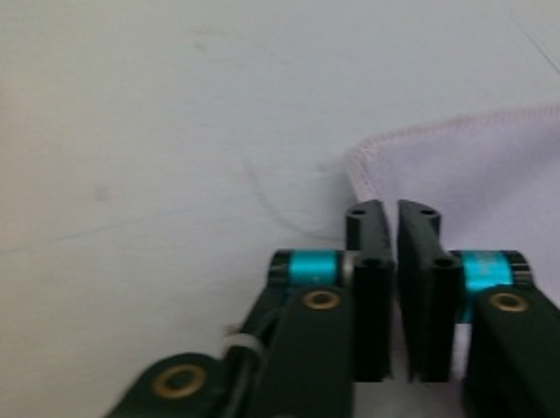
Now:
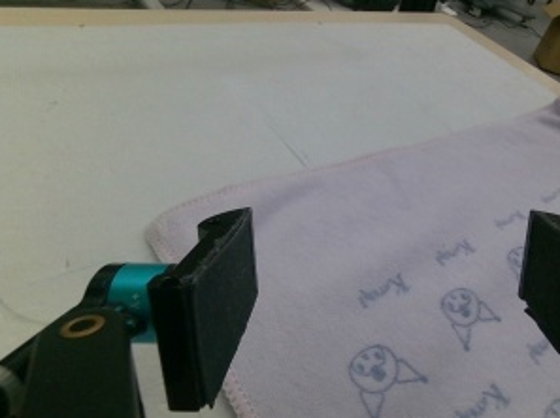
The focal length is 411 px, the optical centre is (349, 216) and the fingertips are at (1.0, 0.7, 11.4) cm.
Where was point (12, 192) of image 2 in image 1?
[256, 77]
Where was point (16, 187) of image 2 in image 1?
[258, 71]
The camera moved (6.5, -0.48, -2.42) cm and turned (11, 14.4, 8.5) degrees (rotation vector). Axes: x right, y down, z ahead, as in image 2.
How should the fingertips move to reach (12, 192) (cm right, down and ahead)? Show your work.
In image 1: (256, 77)
Lens distortion: small
With the camera's turn undone = (256, 77) rotated by (-11, -14.4, -8.5) degrees = (130, 175)
Disparity in x = 130 − 12 = 118 px
Pixels from centre = 130 − 349 = -219 px
Depth = (focal length × move right − pixels from centre × move ahead) ÷ disparity = (411 × 6.5 − (-219) × (-2.42)) ÷ 118 = (2671.5 − 529.98) ÷ 118 = 2141.52 ÷ 118 = 18.1 cm
Right of the camera ≈ -15.0 cm
Down from the camera ≈ -1.1 cm
From the fingertips = (right, down, depth) − fingertips = (-15.0, -1.1, 18.1) − (1.0, 0.7, 11.4) = (-16.0, -1.8, 6.7) cm
Would closing now pinch that exact spot? no
